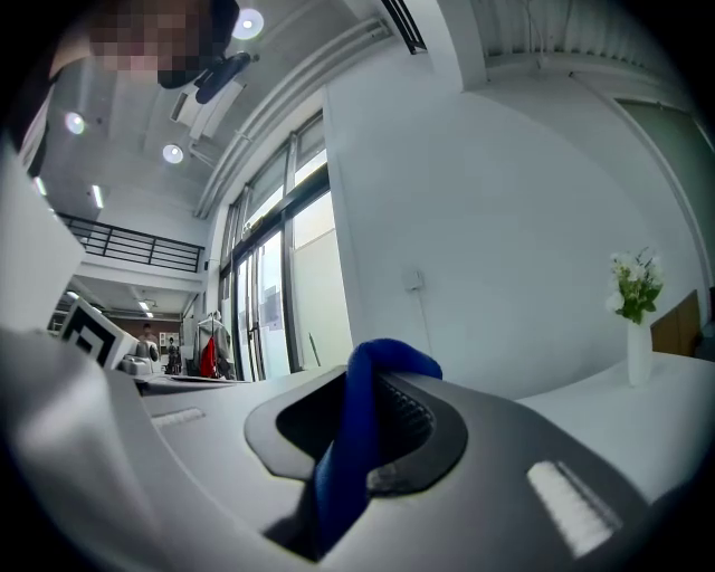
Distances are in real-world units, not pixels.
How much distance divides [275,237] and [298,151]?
1.519 metres

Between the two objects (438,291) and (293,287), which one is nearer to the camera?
(438,291)

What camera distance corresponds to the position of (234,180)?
2.806m

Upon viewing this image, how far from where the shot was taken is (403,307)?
2.367 feet

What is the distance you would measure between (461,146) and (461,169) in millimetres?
150

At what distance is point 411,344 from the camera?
2.238 feet

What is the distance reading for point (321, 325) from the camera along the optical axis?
53.83 inches

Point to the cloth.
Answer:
(363, 431)

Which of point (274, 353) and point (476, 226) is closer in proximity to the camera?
point (476, 226)

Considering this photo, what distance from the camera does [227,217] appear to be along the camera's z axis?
3.358 m

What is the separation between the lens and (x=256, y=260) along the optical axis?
6.879ft

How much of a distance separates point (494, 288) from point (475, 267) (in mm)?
108

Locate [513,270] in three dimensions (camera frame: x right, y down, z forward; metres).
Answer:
(0.564, -0.050, 0.503)

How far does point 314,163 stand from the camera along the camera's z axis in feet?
6.118

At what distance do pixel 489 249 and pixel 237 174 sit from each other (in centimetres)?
433.0

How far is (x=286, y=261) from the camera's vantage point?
1.630 metres

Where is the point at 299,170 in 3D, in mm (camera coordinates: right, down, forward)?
(-841, -1579, 2020)

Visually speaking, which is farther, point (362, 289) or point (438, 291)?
point (362, 289)
